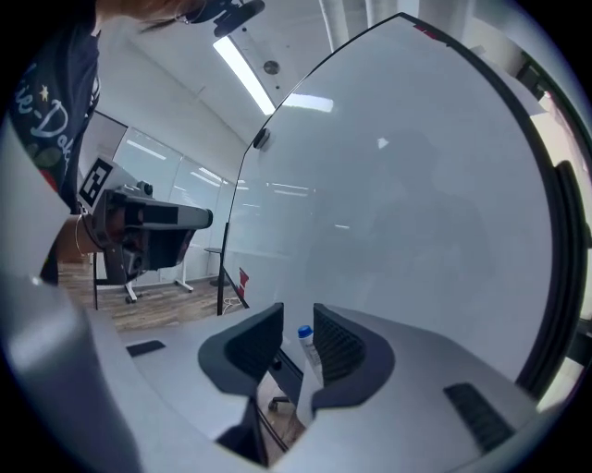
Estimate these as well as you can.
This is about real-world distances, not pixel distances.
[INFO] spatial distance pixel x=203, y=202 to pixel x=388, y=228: 3321mm
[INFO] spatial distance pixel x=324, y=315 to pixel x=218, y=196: 3483mm
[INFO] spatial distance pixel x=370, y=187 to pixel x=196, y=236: 3177mm
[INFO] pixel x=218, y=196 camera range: 2895mm
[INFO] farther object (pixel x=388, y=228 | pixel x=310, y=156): pixel x=310, y=156
